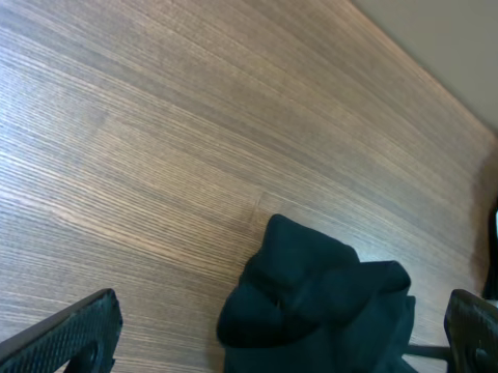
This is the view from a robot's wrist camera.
Ignoring left-right and up-down, how far ahead of the fingers along the gripper's axis is the shirt located at column 315, row 300? [inches] Format: JSON

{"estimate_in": 8}

quick check: the shirt located at column 315, row 300 left or right of the tool tip
Format: JSON

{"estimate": "right"}

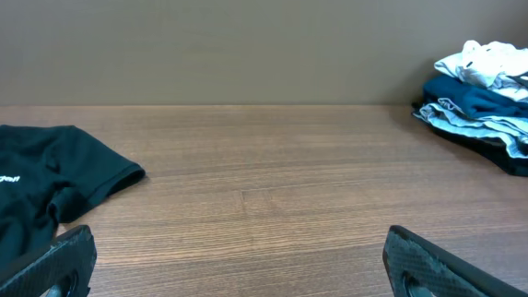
Ignoring left-right and up-down, how far ahead of the fingers along the gripper's axis is the shirt located at column 11, row 189? [inches] Format: JSON

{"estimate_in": 8}

quick check: the shirt located at column 11, row 189 left or right of the tool tip
Format: JSON

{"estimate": "left"}

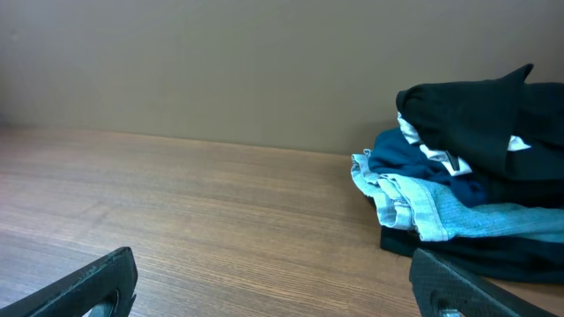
Ignoring left-right and up-down, how far ahead of the fingers along the gripper's axis is the black shirt located at column 480, row 111? [inches] Format: JSON

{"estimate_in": 11}

quick check: the black shirt located at column 480, row 111 left or right of the tool tip
Format: JSON

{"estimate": "right"}

